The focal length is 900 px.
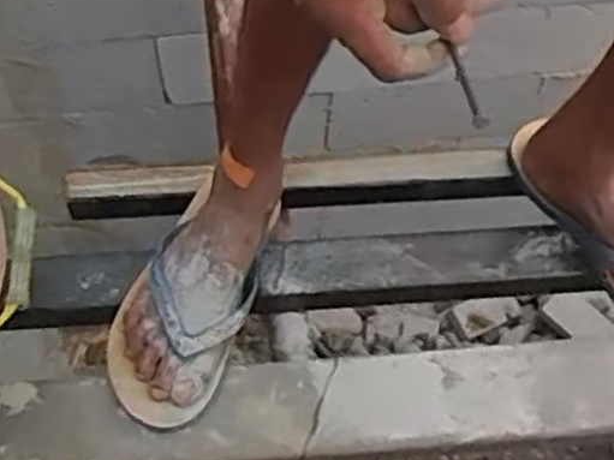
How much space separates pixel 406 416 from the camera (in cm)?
81.6

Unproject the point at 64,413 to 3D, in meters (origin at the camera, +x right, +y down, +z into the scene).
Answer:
(-0.220, 0.166, 0.795)

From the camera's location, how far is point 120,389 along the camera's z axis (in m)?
0.795

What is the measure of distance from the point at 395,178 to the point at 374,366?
21.8cm

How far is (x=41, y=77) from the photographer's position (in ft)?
6.128

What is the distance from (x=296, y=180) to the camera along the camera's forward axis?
920 mm

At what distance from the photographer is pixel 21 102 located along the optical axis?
6.076 ft

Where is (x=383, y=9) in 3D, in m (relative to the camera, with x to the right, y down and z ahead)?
(0.039, -0.114, 0.463)

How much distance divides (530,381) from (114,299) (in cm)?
39.2

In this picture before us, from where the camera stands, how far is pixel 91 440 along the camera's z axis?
0.784 meters

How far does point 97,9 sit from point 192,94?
1.035ft

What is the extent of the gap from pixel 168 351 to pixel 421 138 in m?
1.397

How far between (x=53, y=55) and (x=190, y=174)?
1062mm

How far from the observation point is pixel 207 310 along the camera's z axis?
0.795 metres

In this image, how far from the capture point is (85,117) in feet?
6.469

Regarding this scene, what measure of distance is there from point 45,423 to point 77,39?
111.2 centimetres

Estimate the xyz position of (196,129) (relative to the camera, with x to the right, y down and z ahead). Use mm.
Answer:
(-277, -249, 2196)

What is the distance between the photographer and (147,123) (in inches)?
82.58
